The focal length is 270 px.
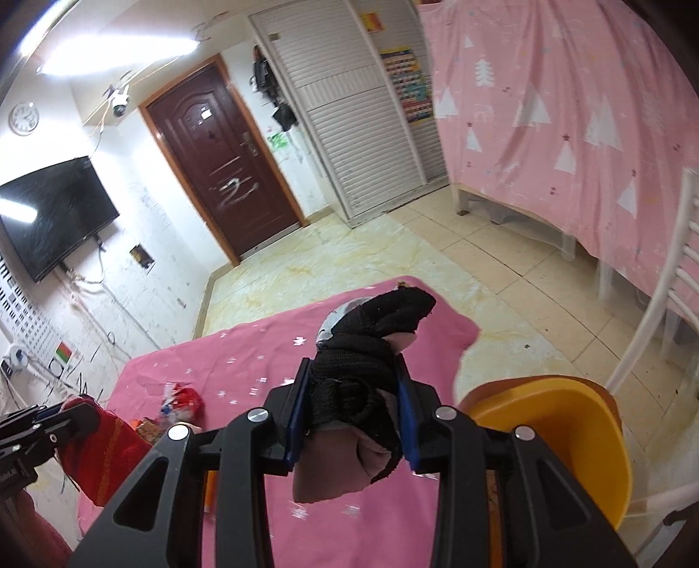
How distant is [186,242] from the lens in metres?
2.32

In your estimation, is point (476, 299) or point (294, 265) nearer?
point (476, 299)

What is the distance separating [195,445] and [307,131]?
203.7 centimetres

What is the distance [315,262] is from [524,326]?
4.969 feet

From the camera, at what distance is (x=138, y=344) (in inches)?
45.35

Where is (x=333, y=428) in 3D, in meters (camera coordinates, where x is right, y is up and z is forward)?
(-0.006, -0.048, 0.090)

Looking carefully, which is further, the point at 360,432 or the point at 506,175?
the point at 506,175

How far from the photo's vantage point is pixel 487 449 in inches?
2.50

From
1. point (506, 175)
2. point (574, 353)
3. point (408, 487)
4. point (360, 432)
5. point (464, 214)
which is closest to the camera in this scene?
point (360, 432)

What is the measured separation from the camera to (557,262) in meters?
1.10

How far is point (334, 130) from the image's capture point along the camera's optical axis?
5.580 feet

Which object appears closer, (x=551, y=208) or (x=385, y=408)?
(x=385, y=408)

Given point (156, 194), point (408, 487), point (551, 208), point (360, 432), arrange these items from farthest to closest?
point (156, 194) > point (551, 208) > point (408, 487) > point (360, 432)

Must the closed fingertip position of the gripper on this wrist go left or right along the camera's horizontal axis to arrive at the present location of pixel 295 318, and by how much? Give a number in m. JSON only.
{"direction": "left", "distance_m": 0.064}

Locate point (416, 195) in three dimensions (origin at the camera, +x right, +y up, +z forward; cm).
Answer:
(57.1, 89.3, 216.6)

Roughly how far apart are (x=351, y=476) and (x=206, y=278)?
2835 mm

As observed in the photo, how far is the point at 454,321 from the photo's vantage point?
1.043 feet

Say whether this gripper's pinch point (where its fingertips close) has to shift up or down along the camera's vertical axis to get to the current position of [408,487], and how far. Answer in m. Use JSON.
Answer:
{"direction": "down", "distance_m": 0.082}

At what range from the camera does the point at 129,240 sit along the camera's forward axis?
4.555 ft

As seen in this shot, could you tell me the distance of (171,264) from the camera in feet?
6.27

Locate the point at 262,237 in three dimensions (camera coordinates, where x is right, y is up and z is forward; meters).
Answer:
(-0.911, 0.623, 2.621)

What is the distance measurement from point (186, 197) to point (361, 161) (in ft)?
5.52

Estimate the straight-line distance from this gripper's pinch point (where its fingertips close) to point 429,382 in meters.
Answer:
0.09

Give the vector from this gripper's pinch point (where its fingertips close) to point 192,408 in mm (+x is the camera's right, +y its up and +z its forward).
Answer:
(-169, -80, 101)

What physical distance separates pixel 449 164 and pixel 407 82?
3.004 feet

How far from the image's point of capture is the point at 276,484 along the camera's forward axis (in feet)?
0.53

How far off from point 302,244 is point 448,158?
1.44 meters
